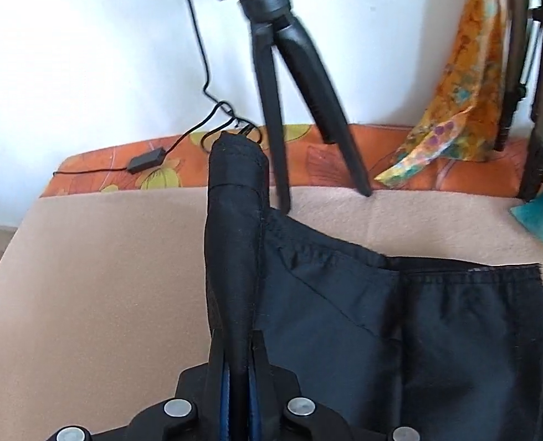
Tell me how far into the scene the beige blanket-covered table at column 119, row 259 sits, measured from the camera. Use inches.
13.4 inches
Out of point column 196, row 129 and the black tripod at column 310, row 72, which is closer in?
The black tripod at column 310, row 72
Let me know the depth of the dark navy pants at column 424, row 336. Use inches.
7.5 inches
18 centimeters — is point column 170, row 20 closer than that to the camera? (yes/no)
No
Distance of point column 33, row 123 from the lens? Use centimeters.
50.2 centimeters
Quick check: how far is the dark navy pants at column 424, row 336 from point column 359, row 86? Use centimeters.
23.8 centimeters
